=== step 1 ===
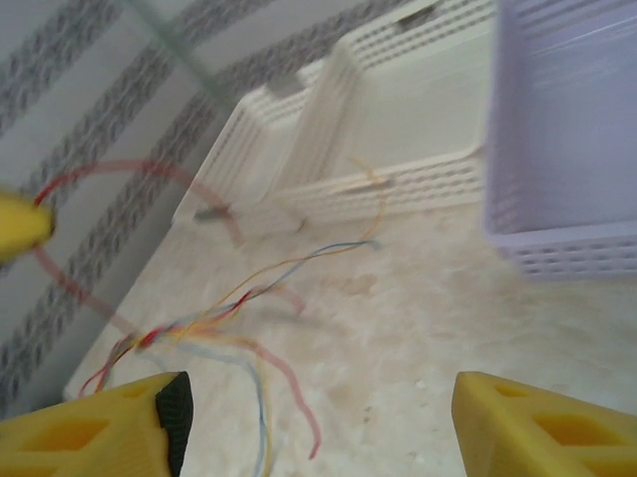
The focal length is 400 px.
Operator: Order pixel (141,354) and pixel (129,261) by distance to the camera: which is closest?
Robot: Pixel (141,354)
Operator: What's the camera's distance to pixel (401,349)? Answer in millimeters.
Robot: About 351 mm
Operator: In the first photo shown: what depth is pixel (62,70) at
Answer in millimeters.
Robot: About 712 mm
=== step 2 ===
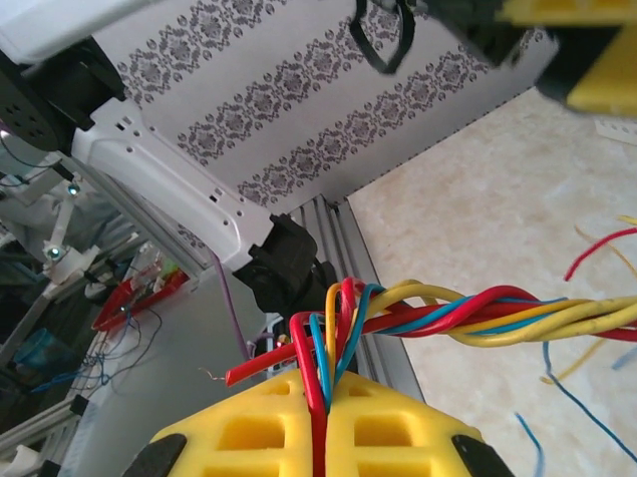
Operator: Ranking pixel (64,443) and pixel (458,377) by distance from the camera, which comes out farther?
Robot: Pixel (64,443)
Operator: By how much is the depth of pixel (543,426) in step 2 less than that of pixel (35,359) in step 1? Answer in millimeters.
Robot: 403 mm
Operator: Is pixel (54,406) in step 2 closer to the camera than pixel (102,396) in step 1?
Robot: No
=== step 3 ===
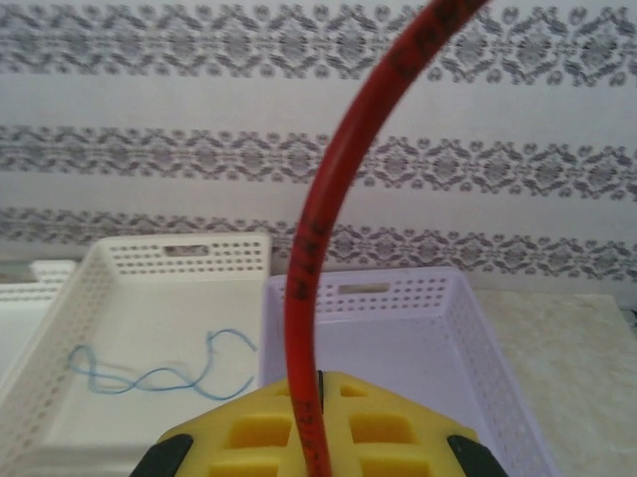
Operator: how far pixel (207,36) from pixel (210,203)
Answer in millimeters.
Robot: About 217 mm
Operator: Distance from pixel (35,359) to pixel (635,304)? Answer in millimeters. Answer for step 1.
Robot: About 856 mm
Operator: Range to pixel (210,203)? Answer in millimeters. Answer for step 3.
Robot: About 550 mm
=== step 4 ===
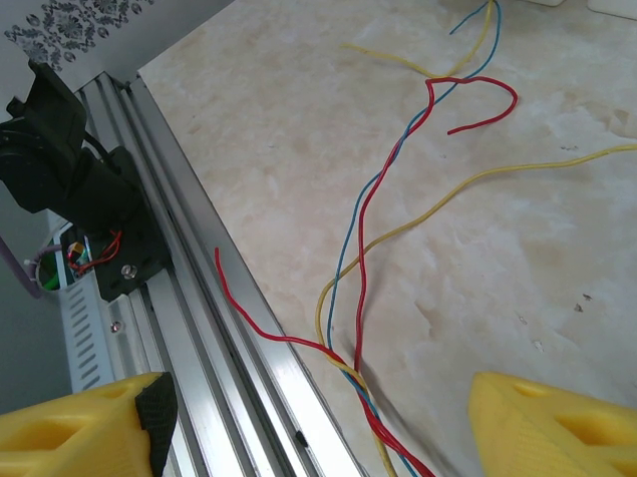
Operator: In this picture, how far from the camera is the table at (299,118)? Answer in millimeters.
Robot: About 386 mm
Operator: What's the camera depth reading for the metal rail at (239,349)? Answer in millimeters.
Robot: About 289 mm
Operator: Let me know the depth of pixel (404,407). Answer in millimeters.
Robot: About 228 mm
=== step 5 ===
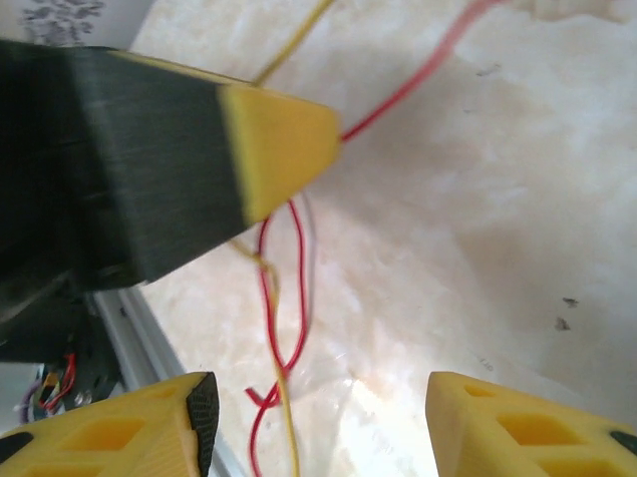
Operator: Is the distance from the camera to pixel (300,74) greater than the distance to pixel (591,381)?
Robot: Yes
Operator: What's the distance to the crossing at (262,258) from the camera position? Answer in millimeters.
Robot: About 243 mm
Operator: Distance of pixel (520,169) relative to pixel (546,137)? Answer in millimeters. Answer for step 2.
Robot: About 66 mm
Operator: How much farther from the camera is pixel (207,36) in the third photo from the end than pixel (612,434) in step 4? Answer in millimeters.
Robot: 344 mm
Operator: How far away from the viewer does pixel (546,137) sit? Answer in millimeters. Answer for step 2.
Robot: About 526 mm
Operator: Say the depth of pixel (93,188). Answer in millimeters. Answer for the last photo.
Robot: About 100 mm
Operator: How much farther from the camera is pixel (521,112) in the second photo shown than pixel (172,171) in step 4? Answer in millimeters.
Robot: 178 mm
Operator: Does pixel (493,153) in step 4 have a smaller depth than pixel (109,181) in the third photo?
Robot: Yes
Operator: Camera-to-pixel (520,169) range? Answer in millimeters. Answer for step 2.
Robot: About 509 mm
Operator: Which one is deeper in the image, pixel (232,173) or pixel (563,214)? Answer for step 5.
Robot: Pixel (563,214)
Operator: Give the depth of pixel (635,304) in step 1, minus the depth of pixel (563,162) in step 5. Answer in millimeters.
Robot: 118 mm
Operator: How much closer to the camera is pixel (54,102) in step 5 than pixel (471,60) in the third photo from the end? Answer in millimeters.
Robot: 305 mm
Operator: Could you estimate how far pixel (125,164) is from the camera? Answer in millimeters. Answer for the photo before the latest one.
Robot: About 432 mm
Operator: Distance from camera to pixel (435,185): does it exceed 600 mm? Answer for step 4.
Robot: No
